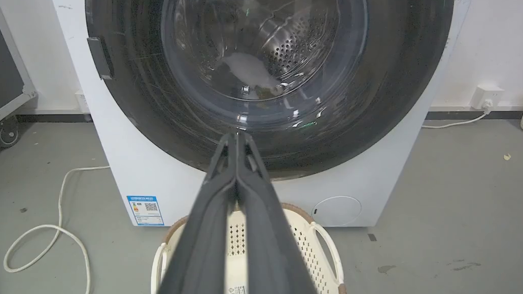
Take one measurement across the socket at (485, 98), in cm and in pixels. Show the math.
Physical size ≈ 10.2 cm
Endpoints: (481, 109), (492, 85)
Apparent size = √((492 - 481)² + (109 - 85)²) = 26 px
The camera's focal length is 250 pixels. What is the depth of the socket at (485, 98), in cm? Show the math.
Distance = focal length · physical size / apparent size = 250 · 10.2 / 26 = 98.1 cm
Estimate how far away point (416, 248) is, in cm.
58.6
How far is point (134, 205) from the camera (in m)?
0.574
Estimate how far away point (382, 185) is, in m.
0.527
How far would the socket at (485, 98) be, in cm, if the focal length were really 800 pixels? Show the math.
Distance = focal length · physical size / apparent size = 800 · 10.2 / 26 = 313.8 cm
